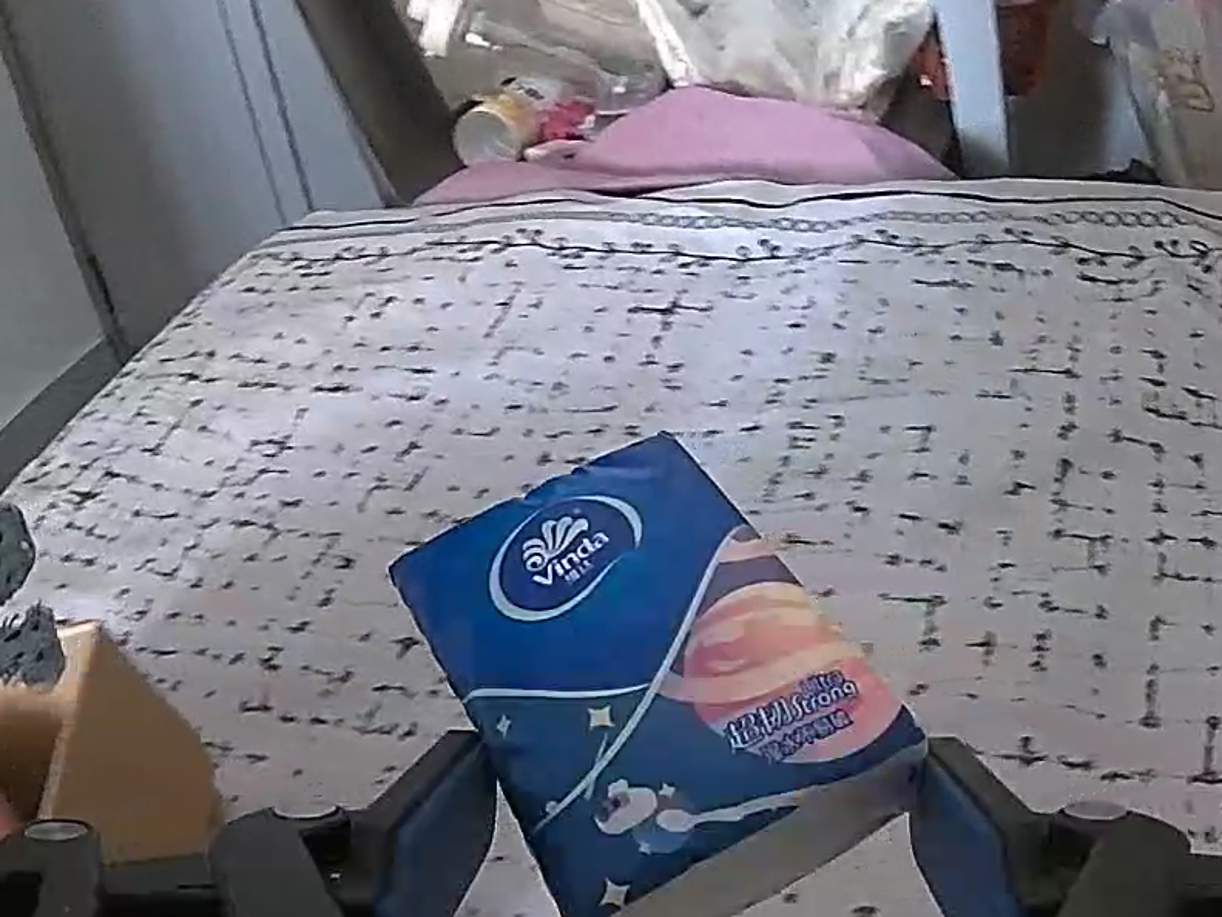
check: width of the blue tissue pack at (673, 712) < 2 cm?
No.
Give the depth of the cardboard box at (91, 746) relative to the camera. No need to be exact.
Around 31 cm.
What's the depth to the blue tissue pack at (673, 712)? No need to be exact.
13 cm, roughly.
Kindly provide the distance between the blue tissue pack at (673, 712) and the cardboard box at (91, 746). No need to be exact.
They're about 26 cm apart.
